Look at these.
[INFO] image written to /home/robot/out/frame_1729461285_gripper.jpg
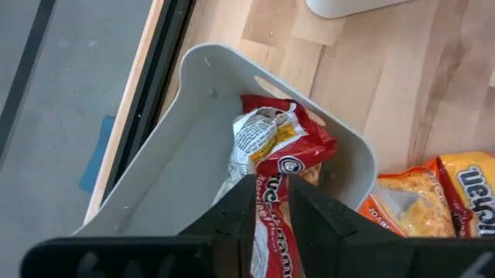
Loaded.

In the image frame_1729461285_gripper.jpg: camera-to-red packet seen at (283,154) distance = 0.138 m
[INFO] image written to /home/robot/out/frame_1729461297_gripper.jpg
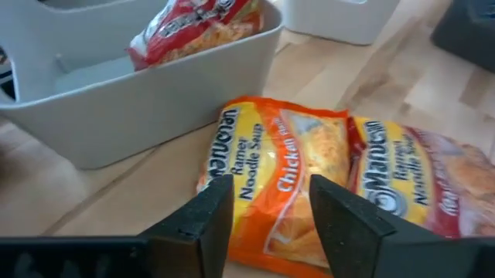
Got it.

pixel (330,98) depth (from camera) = 0.252 m
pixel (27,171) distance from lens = 0.186 m
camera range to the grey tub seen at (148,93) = 0.155 m
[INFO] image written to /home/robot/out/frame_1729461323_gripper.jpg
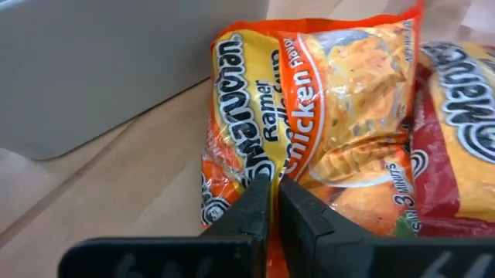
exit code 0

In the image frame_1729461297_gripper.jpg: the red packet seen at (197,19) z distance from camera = 0.169 m
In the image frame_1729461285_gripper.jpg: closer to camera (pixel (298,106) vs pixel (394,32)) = pixel (298,106)
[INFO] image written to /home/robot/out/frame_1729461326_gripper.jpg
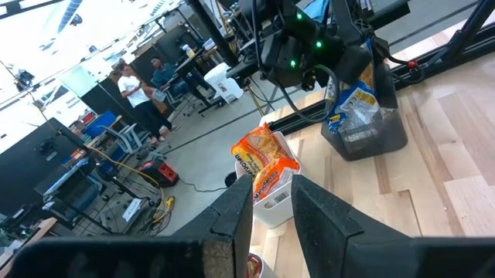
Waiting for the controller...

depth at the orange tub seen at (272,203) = 0.457 m
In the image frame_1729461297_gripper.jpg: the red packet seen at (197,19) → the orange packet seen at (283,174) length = 0.118 m
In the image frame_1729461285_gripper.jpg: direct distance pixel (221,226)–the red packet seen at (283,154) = 0.081 m
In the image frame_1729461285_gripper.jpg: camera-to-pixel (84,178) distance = 1.132 m
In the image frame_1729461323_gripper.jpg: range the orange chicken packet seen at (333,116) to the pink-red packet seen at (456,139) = 0.043 m
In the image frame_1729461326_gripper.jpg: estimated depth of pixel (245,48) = 1.134 m
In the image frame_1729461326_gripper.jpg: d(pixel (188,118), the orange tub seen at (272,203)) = 5.045 m
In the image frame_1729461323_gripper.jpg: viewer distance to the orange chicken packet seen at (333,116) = 0.102 m
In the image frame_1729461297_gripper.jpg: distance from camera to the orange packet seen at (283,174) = 0.159 m
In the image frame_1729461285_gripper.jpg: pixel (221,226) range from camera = 0.062 m
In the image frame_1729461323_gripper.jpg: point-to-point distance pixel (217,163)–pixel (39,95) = 0.083 m
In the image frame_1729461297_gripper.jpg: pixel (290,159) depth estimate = 0.169 m
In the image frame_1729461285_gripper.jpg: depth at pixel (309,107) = 0.146 m
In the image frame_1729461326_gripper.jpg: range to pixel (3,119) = 3.706 m
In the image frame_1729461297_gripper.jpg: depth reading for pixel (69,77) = 0.241 m
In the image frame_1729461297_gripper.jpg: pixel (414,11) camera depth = 0.365 m
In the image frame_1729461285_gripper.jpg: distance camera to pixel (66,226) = 1.135 m
